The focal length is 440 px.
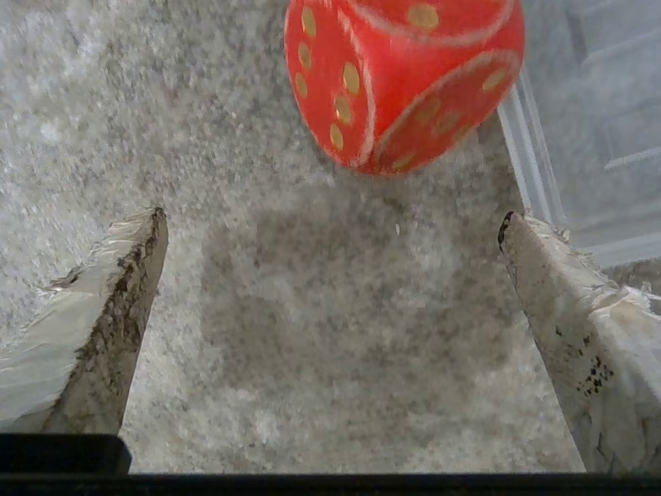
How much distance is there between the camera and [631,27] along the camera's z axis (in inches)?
5.51

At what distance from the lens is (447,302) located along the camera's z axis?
0.604 feet

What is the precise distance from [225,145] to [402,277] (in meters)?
0.096

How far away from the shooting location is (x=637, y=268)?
0.525 feet

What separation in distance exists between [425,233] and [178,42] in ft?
0.432

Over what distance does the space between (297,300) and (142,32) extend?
138 millimetres

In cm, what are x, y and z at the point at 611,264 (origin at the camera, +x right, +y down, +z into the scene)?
(9.5, 0.6, 15.7)

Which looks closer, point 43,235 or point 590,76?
point 590,76

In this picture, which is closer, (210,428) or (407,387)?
(407,387)

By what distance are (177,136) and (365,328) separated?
122mm

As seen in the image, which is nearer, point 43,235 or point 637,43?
point 637,43

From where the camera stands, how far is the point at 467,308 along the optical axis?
7.19 inches

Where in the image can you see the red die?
(404, 83)

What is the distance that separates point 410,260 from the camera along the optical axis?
0.602ft

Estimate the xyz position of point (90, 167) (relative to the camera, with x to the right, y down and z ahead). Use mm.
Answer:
(-124, -41, 218)

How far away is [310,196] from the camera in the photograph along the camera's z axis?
0.188m

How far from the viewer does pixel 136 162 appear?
0.209 meters

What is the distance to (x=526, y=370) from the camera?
18.3 centimetres
